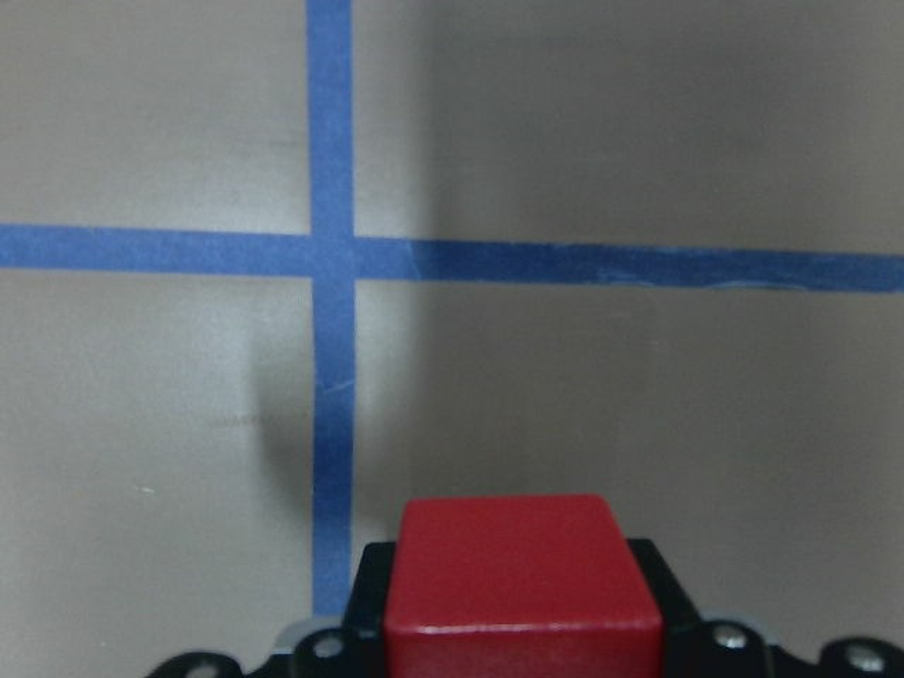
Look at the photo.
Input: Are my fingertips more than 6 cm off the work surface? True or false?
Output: False
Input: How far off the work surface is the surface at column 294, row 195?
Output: About 0.0 cm
